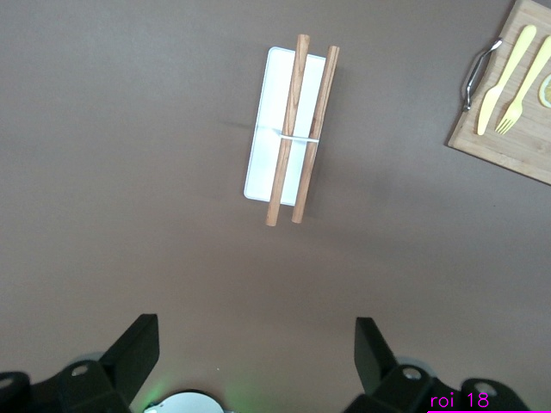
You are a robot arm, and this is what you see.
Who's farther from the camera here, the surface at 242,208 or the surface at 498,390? the surface at 242,208
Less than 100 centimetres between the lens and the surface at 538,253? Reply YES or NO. YES
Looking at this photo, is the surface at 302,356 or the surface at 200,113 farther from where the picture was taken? the surface at 302,356
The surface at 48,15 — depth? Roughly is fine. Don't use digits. forty-seven centimetres
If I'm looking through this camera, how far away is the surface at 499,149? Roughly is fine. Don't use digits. fifty-eight centimetres
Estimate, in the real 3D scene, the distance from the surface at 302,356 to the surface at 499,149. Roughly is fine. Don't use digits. fifty-four centimetres
